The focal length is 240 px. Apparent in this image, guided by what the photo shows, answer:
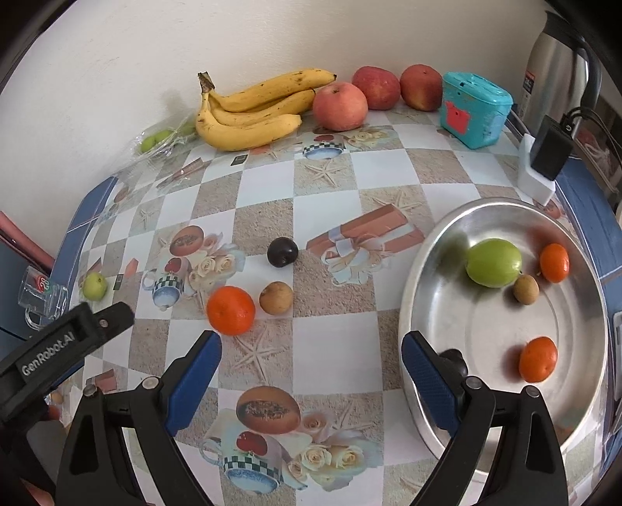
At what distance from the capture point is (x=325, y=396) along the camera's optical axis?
0.157 metres

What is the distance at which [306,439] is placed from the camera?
0.143 meters

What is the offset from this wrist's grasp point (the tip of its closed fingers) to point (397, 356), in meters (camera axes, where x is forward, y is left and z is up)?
(0.029, -0.063, -0.028)

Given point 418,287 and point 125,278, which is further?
point 125,278

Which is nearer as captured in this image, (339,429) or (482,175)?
(339,429)

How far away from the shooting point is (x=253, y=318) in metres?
0.181

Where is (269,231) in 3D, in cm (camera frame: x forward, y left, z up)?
(22.9, 3.9, 3.6)

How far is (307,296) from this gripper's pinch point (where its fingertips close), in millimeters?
66

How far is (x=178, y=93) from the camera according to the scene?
0.314 meters

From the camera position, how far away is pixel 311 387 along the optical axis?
0.531ft

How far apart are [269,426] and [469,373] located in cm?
15.8

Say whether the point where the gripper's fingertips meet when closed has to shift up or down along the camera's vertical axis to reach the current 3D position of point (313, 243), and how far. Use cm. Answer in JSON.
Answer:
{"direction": "up", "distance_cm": 5.8}

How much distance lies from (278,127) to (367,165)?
0.426ft

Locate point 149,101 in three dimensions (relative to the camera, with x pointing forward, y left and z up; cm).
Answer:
(31.1, 32.6, 33.7)

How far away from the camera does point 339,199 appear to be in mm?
227

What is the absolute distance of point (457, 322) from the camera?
15.7cm

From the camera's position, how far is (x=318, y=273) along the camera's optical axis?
7.88 inches

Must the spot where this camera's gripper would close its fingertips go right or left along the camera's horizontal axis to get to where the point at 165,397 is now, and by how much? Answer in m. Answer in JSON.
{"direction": "left", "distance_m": 0.050}

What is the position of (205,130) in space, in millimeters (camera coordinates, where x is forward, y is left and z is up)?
(288, 155, 204)

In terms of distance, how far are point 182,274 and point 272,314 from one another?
124 millimetres

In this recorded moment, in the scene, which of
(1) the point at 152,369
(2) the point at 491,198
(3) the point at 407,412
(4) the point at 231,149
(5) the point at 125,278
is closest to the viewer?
(3) the point at 407,412

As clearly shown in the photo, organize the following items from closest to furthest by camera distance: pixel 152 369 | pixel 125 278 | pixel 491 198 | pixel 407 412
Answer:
pixel 407 412, pixel 491 198, pixel 152 369, pixel 125 278

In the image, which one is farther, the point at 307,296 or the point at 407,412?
the point at 307,296

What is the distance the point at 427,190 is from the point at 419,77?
0.664 ft

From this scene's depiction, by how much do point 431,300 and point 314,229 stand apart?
0.120m

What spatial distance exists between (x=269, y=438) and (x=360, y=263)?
16.1 cm

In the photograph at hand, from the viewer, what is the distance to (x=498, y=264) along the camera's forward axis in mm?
137
